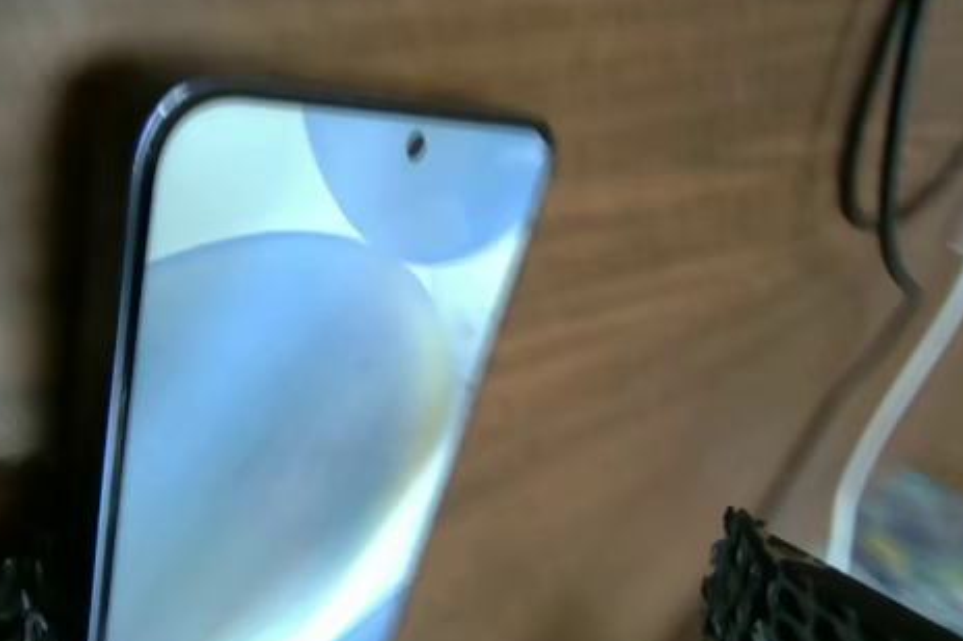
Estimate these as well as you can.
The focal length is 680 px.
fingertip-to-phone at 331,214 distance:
4.8 centimeters
